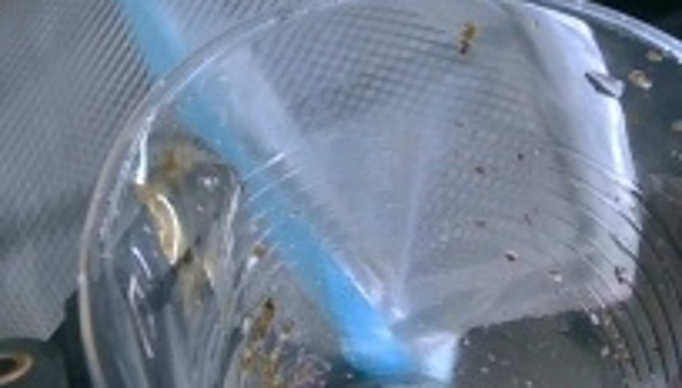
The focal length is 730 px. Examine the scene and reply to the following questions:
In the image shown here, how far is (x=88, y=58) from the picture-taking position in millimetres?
233

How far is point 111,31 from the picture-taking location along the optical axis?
231mm

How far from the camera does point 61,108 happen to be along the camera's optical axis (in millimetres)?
232

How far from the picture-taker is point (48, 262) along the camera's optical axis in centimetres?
23.7

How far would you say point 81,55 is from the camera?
234 mm

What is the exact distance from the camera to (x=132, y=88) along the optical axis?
22.4 cm

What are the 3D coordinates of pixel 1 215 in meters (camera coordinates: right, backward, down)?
(-0.107, -0.235, 0.007)

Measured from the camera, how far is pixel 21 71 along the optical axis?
240mm

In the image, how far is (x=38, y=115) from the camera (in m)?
0.234

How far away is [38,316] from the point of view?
9.71 inches
